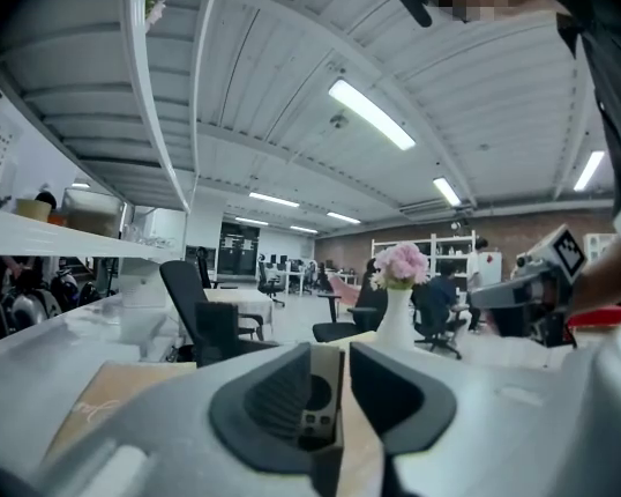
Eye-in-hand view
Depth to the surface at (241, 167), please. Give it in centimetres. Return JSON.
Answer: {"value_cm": 333.7}
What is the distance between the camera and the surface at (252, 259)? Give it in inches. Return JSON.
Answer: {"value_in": 199.2}
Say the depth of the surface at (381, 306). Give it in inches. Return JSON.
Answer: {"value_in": 53.7}
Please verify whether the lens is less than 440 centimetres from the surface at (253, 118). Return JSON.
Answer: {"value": true}
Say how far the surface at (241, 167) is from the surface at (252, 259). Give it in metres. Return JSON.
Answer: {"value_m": 2.652}
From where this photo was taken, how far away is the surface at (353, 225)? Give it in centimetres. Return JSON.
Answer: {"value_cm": 524.6}
